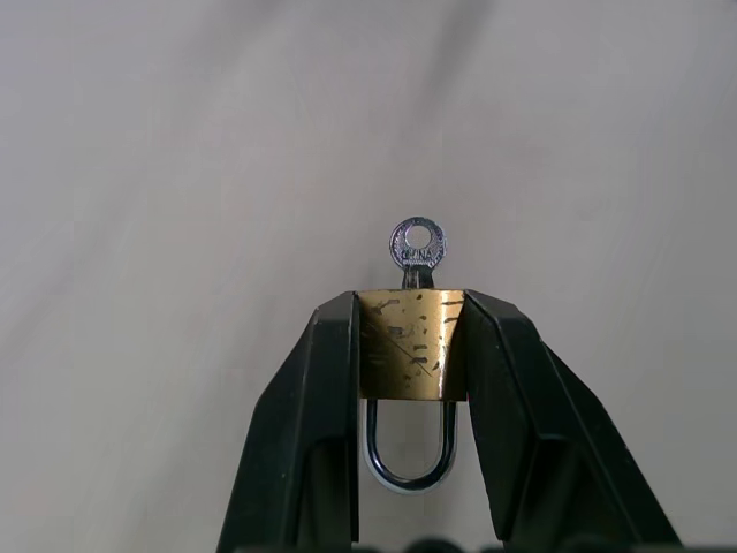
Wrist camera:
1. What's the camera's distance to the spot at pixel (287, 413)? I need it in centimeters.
roughly 6 cm
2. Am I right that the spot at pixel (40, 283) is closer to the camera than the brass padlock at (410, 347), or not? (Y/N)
N
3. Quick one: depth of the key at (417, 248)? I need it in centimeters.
roughly 10 cm
